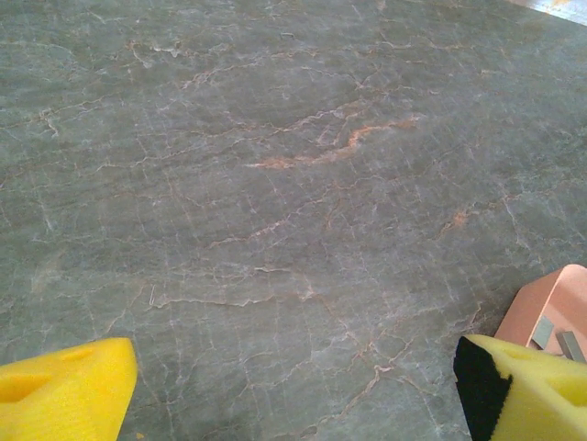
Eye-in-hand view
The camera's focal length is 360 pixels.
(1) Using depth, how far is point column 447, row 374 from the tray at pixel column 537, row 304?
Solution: The 3D distance between point column 447, row 374 and the tray at pixel column 537, row 304 comes to 80 millimetres.
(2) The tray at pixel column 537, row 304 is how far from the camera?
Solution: The tray at pixel column 537, row 304 sits 251 millimetres from the camera.
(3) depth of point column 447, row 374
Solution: The camera sees point column 447, row 374 at a depth of 249 millimetres.
